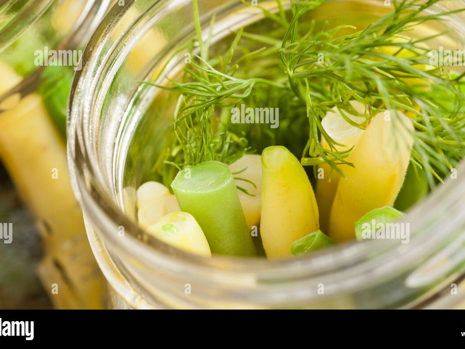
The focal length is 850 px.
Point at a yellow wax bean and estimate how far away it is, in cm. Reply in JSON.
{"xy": [372, 172], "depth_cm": 13.3}
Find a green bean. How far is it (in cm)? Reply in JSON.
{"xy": [214, 207], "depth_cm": 13.7}
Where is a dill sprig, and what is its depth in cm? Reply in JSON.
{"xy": [326, 76], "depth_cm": 14.1}
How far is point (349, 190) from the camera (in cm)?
13.6
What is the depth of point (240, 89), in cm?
14.7
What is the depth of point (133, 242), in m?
0.122
